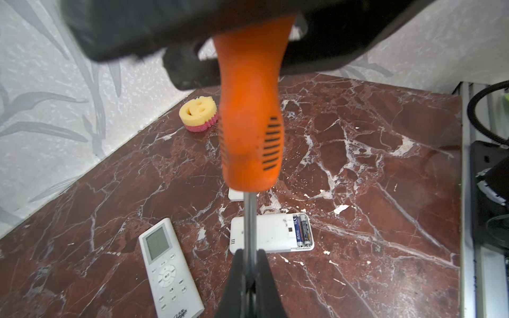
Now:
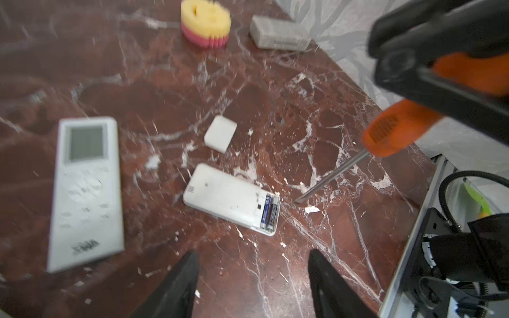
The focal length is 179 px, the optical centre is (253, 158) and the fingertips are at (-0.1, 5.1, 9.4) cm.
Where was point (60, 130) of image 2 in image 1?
[140, 242]
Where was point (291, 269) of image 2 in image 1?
[343, 272]
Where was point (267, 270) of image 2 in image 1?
[321, 281]
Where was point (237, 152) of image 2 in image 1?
[257, 194]
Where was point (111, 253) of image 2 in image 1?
[197, 315]
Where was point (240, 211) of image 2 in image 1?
[276, 240]
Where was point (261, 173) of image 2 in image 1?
[283, 200]
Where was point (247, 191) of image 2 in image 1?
[275, 221]
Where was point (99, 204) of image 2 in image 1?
[178, 282]
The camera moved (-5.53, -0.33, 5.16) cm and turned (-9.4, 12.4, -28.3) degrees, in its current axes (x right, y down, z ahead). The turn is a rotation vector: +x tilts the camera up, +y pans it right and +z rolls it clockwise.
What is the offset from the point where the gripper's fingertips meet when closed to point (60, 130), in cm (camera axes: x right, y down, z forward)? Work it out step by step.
In image 1: (140, 242)
Lens distortion: small, but non-square pixels can throw off triangulation
Depth by eye ≈ 20.8 cm
Right of the camera ≈ -22.6 cm
Down from the camera ≈ -3.0 cm
Offset = (right, down, depth) − fingertips = (-22.6, -3.0, 20.8) − (-0.1, 5.1, 9.4) = (-22.5, -8.1, 11.4) cm
Between the fingers? no
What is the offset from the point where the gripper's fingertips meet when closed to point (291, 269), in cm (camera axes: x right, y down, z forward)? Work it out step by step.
In image 1: (343, 272)
Lens distortion: small, but non-square pixels can throw off triangulation
Depth by eye ≈ 23.5 cm
Right of the camera ≈ 4.9 cm
Down from the camera ≈ 13.7 cm
Offset = (right, down, depth) − fingertips = (4.9, 13.7, 23.5) − (-0.1, 5.1, 9.4) = (5.0, 8.6, 14.1) cm
Between the fingers? no
